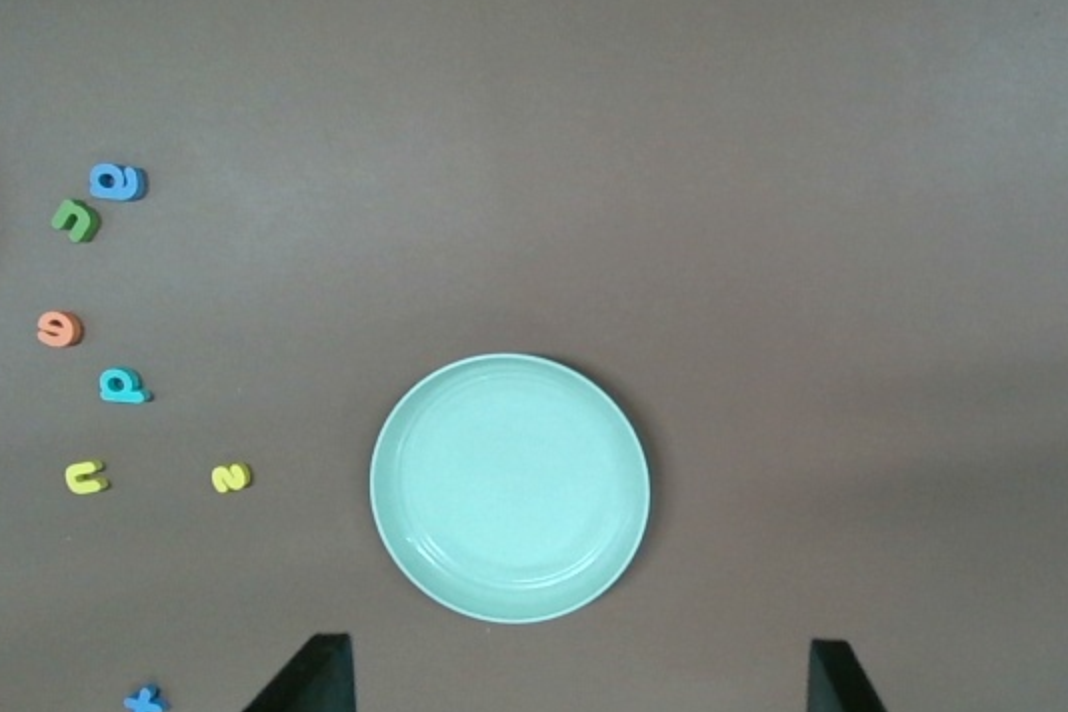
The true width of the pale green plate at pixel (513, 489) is 200 mm.
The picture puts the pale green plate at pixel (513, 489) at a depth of 569 mm.
